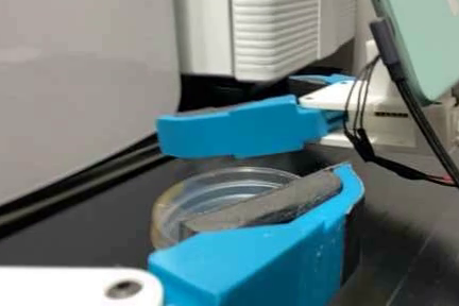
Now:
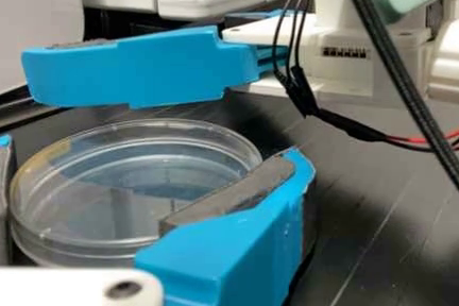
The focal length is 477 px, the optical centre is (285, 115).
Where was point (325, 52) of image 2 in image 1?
[377, 114]
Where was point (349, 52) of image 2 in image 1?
[395, 113]
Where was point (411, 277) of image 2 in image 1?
[449, 279]
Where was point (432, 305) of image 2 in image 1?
out of view
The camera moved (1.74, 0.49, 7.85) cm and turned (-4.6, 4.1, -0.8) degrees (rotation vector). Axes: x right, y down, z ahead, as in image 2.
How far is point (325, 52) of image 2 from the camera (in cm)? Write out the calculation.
Match in image 1: (377, 114)
Lens distortion: small
Without the rotation = (377, 114) rotated by (4.6, -4.1, 0.8) degrees = (343, 77)
Shift in y = 77 − 52 = 25 px
Pixels from centre = 77 − 115 = -38 px
Depth = (focal length × move down − pixels from centre × move ahead) ÷ shift = (477 × 0.49 − (-38) × 7.85) ÷ 25 = (233.73 − (-298.3)) ÷ 25 = 532.03 ÷ 25 = 21.3 cm
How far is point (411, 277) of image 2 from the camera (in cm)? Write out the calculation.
Match in image 1: (449, 279)
Lens distortion: small
Without the rotation = (449, 279) rotated by (4.6, -4.1, 0.8) degrees = (406, 236)
Shift in y = 236 − 277 = -41 px
Pixels from centre = 236 − 115 = 121 px
Depth = (focal length × move down − pixels from centre × move ahead) ÷ shift = (477 × 0.49 − 121 × 7.85) ÷ (-41) = (233.73 − 949.85) ÷ (-41) = -716.12 ÷ (-41) = 17.5 cm
